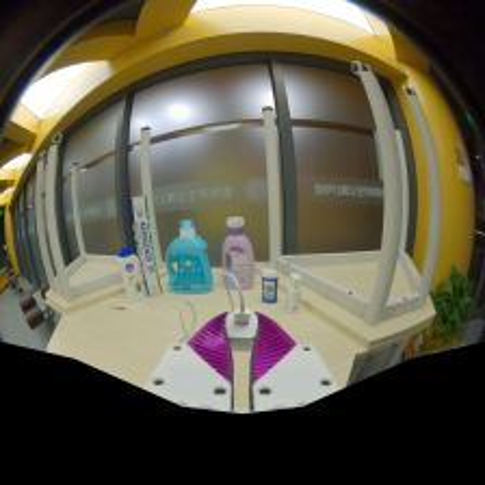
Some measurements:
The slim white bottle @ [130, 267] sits 608 mm from the camera.
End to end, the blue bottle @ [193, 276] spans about 280 mm.
